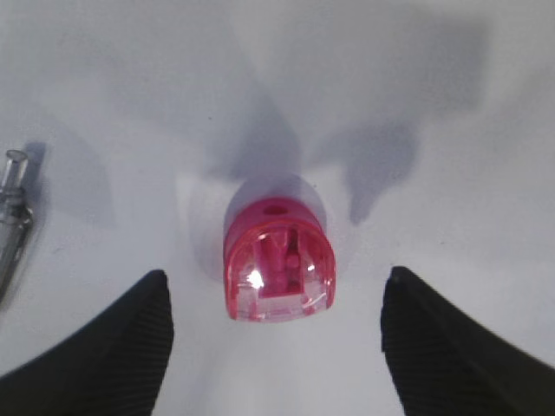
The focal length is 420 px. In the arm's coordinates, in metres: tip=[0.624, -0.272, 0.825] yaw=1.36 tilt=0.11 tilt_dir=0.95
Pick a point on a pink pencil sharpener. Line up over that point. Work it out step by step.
Pink pencil sharpener: pixel (278, 253)
Spot straight below the gripper: (269, 250)
Offset right in the image ≈ 0.002 m
Offset up in the image ≈ -0.002 m
Image right, in the arm's axes = (cos(yaw), sin(yaw)) = (cos(1.36), sin(1.36)) = (0.209, 0.978)
Image up, in the arm's axes = (-sin(yaw), cos(yaw)) = (-0.978, 0.209)
Move = offset right * image right + offset up * image up = 0.002 * (0.209, 0.978) + (-0.002) * (-0.978, 0.209) = (0.002, 0.002) m
Target = tip + move = (0.624, -0.272) + (0.002, 0.002) = (0.626, -0.270) m
Distance to move = sqrt(0.002^2 + 0.002^2) = 0.003 m
Lined up before the move (within 0.02 m)? 0.003 < 0.02, so yes
